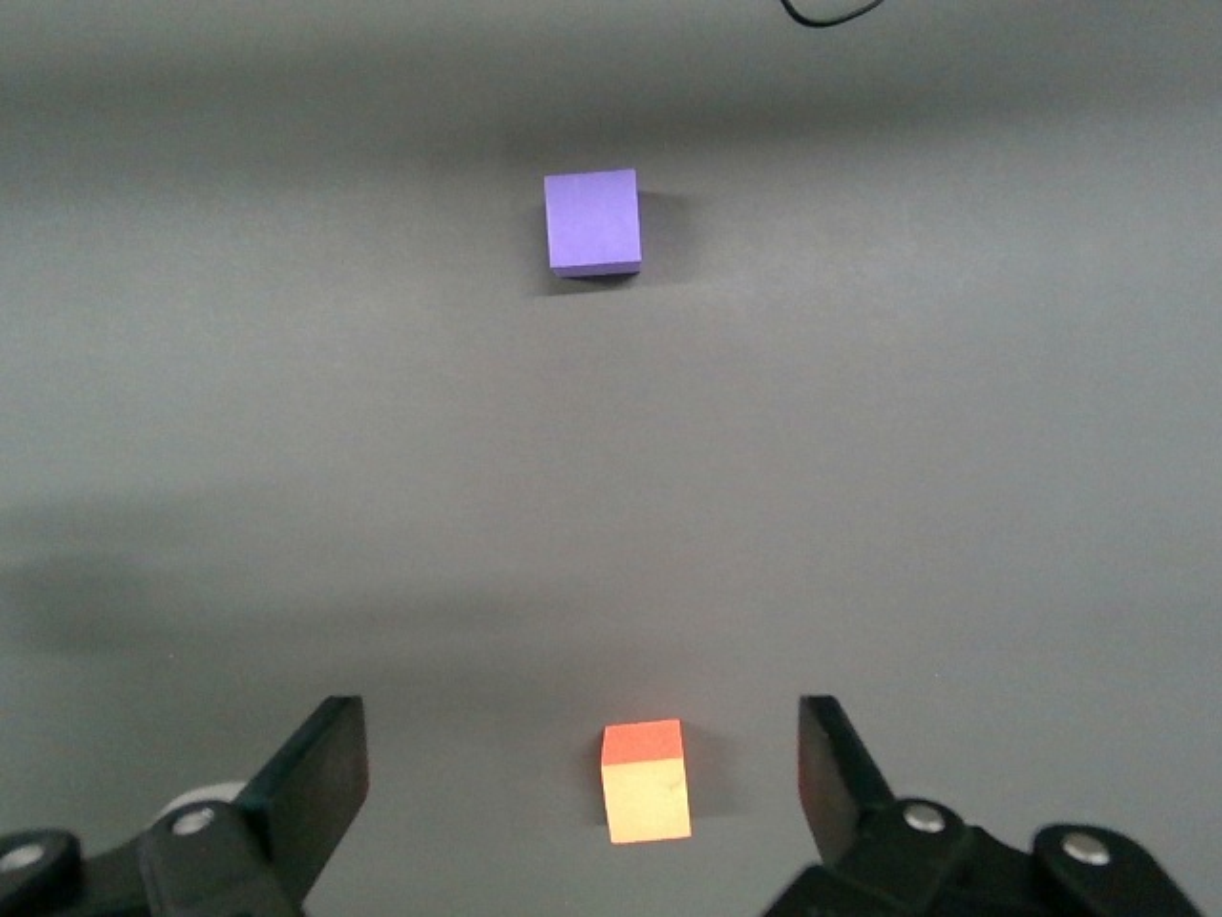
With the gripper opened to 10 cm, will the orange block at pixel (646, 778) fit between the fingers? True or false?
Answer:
true
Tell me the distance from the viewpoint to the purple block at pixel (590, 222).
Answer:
49.4 cm
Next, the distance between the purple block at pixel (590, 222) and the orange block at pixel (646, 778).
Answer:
39.6 cm
